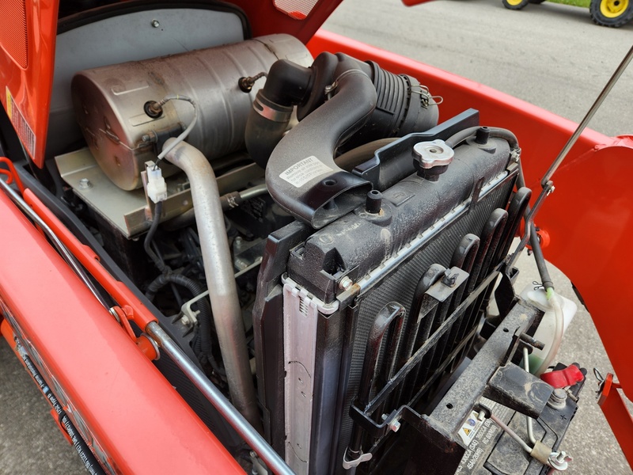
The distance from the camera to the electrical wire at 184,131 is 110 cm.
